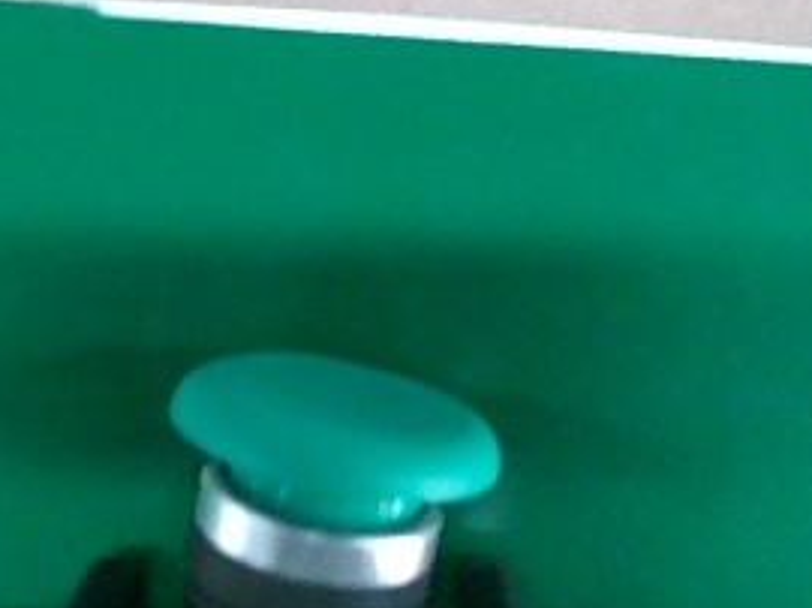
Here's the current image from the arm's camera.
Can u tell how long the green button at pixel (326, 474) is
around 38 mm

